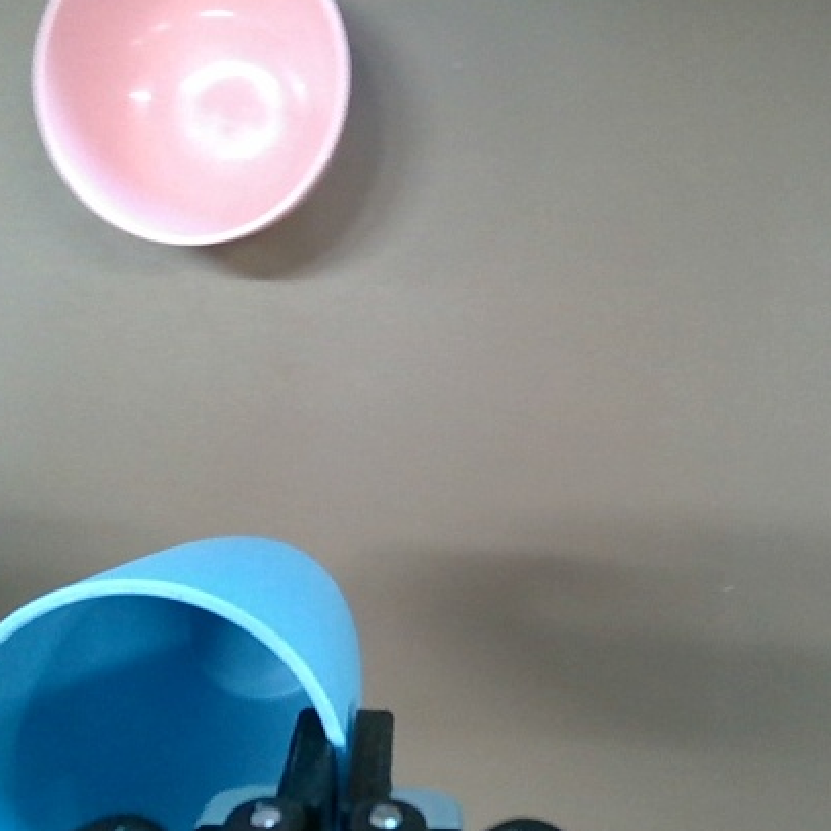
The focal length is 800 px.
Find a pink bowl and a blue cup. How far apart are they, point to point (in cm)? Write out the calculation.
Pink bowl: at (189, 95), depth ≈ 37.1 cm
Blue cup: at (144, 688), depth ≈ 22.4 cm
Gap across the image ≈ 24.0 cm
Depth gap = 37.1 - 22.4 = 14.7 cm
Straight-line distance = √(gap across the image² + depth gap²) = √(24.0² + 14.7²) = 28.1 cm
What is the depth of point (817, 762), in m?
0.395
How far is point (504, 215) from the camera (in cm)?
37.7
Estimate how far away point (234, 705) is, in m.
0.244
